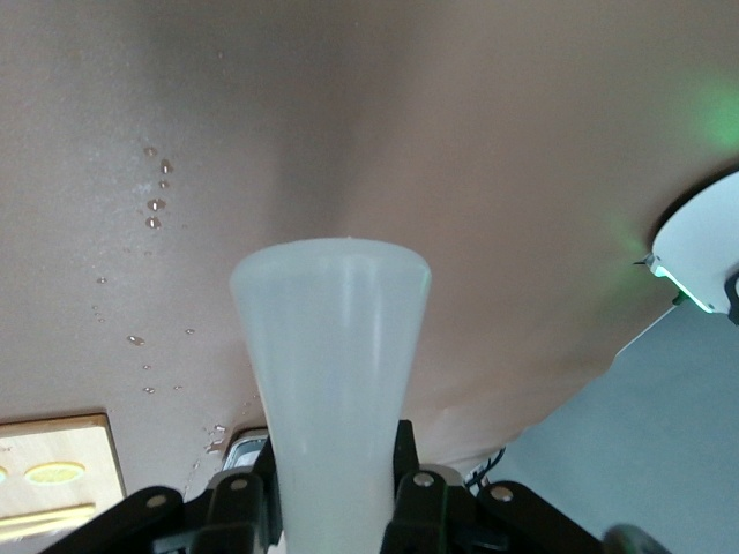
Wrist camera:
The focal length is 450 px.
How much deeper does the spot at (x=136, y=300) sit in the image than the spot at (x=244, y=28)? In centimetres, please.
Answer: 13.5
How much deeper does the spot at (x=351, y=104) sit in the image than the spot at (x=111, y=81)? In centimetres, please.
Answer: 5.1
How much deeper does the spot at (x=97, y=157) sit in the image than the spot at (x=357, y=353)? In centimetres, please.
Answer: 14.4
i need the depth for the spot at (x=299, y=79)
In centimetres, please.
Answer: 27.3
